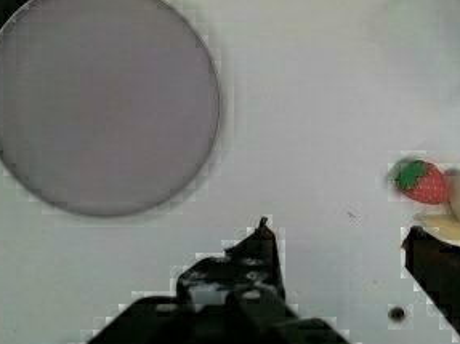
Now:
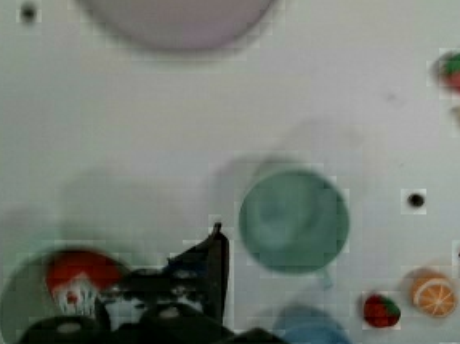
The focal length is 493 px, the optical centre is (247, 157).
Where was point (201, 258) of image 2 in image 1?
on the gripper
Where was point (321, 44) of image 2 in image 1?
out of view
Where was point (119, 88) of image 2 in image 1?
out of view
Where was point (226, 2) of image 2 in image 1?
out of view
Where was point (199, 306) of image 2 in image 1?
on the gripper
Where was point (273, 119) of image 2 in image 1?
out of view
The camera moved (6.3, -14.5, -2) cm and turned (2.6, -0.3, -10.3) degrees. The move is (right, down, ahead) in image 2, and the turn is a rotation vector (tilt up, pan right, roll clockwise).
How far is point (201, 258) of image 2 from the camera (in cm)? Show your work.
Same point in image 1: it moves with the camera, so can't triangulate
Depth by eye ≈ 13.4 cm
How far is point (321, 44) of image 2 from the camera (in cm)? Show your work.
Same point in image 1: out of view, so can't triangulate
Depth by eye ≈ 56.2 cm
